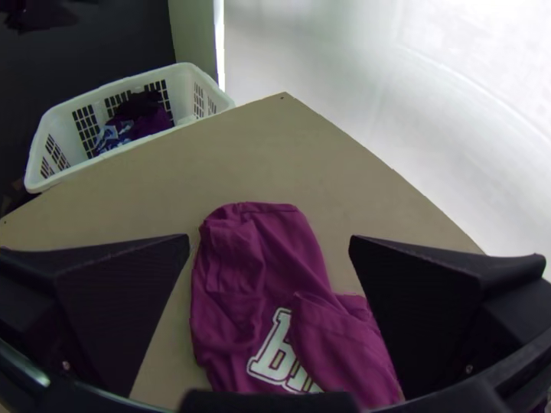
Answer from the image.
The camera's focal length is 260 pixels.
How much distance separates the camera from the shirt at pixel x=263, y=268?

The camera is 31.3cm from the shirt at pixel x=263, y=268.

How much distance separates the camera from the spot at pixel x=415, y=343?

The camera is 6.2cm from the spot at pixel x=415, y=343.

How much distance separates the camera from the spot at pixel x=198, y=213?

The camera is 38.4cm from the spot at pixel x=198, y=213.

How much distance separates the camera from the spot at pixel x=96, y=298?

The camera is 5.1cm from the spot at pixel x=96, y=298.

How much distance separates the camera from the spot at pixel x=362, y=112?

The camera is 51.9cm from the spot at pixel x=362, y=112.

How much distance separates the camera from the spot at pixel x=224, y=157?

The camera is 46.0cm from the spot at pixel x=224, y=157.

